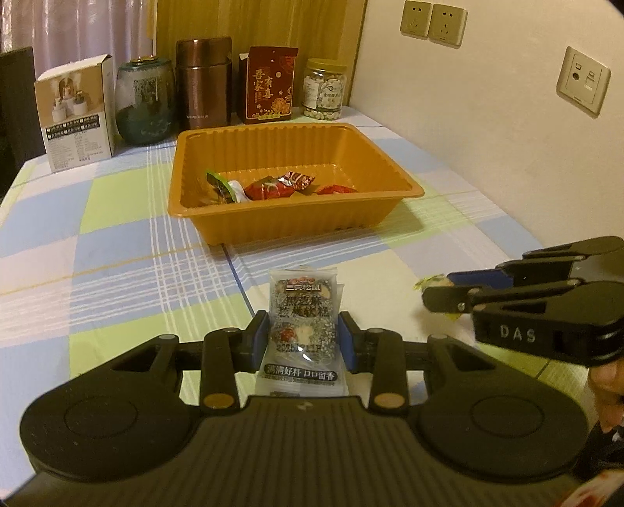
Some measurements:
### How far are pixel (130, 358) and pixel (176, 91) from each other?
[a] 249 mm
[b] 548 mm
[b]

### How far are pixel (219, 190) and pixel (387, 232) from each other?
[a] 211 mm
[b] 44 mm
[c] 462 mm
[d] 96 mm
[a]

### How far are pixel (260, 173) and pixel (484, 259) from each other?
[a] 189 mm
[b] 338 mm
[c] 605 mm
[b]

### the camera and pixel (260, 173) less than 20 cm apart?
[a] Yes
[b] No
[b]

